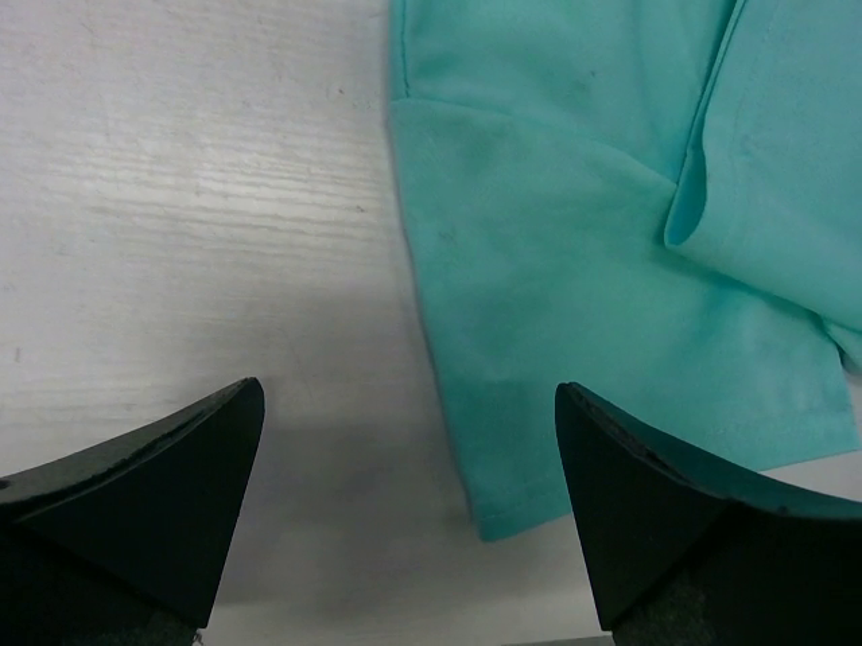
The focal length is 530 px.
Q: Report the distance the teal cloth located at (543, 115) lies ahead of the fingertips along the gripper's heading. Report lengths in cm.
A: That'd be 7.5 centimeters.
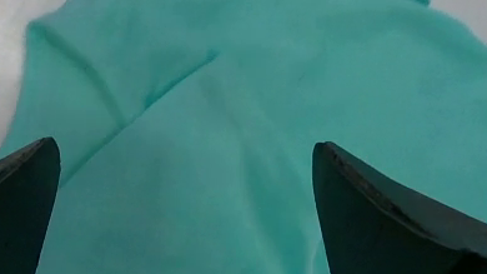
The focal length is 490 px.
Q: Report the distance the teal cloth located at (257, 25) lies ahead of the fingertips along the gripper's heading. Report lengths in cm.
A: That'd be 13.8 centimeters.
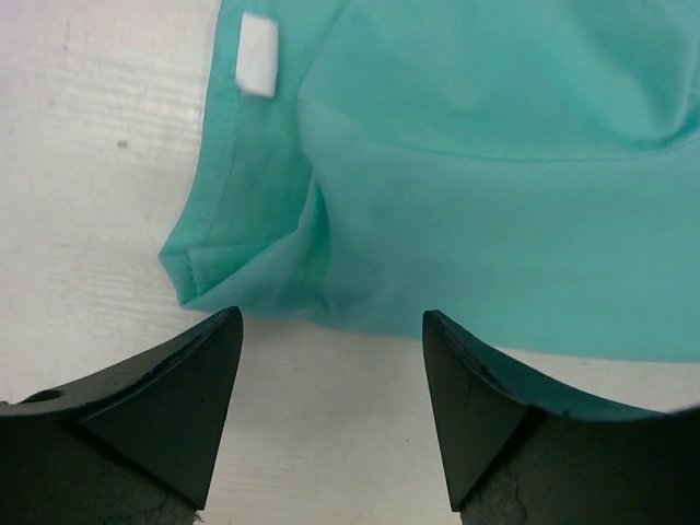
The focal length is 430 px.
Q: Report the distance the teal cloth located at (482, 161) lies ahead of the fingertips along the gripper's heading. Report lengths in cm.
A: That'd be 5.8 centimeters.
